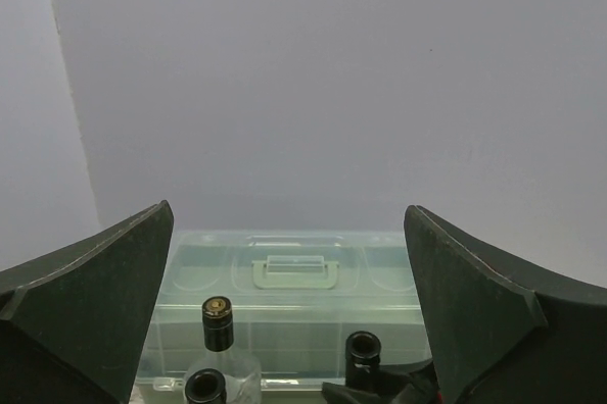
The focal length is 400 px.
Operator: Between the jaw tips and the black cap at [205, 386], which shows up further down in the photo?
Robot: the black cap at [205, 386]
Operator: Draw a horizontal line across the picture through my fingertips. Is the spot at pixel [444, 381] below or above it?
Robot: below
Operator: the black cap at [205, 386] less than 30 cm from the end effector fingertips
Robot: yes
